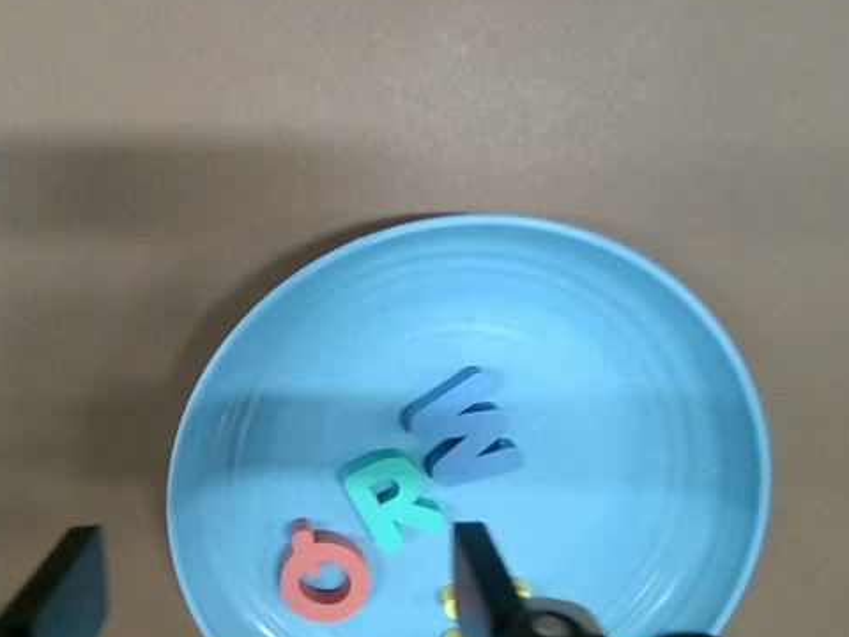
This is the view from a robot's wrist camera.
For alignment with the blue plate at (x=632, y=510), the direction of travel is right.
The approach depth from the fingertips to the blue plate at (x=632, y=510) is about 76 millimetres.
